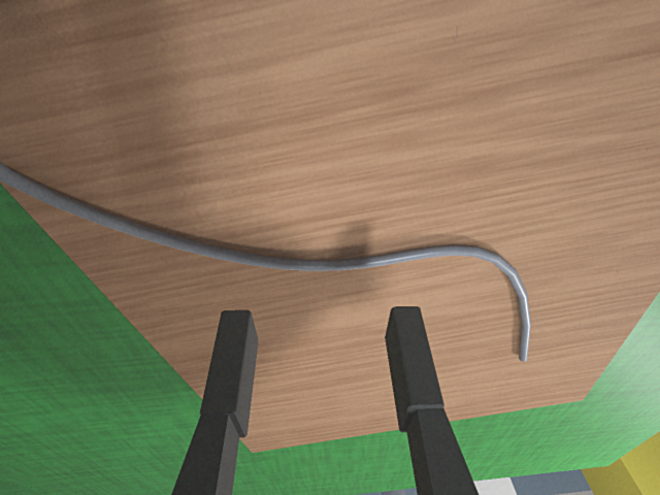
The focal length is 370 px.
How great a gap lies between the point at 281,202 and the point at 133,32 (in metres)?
0.074

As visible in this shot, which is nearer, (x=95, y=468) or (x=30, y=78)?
(x=30, y=78)

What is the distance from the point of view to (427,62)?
0.120 m

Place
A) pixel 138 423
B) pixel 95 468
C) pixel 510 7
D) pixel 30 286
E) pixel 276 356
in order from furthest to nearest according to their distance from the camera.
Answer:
1. pixel 95 468
2. pixel 138 423
3. pixel 276 356
4. pixel 30 286
5. pixel 510 7

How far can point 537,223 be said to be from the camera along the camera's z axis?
174 mm

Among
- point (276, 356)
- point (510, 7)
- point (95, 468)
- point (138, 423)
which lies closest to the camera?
point (510, 7)

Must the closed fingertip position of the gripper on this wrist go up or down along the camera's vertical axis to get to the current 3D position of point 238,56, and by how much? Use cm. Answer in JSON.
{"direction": "up", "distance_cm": 8.6}

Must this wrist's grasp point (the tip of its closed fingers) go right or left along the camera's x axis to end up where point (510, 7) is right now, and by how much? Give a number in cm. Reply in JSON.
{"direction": "right", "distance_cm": 5.8}

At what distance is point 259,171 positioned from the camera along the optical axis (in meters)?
0.142

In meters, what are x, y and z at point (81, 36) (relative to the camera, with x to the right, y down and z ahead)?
(-0.073, -0.062, 0.107)

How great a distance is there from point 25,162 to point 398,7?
0.138 metres

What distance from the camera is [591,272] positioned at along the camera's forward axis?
0.203m

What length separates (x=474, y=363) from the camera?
0.262 metres

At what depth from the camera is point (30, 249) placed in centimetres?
15.8

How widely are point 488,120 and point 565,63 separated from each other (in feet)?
0.094

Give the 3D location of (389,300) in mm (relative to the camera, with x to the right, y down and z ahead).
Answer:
(33, 30, 204)

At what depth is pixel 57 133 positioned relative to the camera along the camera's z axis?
0.411ft

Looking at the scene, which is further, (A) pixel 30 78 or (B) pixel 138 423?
(B) pixel 138 423

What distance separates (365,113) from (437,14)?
0.036 metres

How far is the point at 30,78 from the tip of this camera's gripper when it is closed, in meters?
0.120

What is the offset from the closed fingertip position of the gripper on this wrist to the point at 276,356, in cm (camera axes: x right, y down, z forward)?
(-3.1, 4.3, 10.8)

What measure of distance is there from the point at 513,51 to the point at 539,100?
0.023 meters

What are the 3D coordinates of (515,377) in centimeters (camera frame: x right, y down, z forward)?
(14.4, 10.1, 28.4)

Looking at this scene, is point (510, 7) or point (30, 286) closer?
point (510, 7)

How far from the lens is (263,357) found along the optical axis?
0.761 feet

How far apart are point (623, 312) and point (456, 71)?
209 mm

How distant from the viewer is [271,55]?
11.5 cm
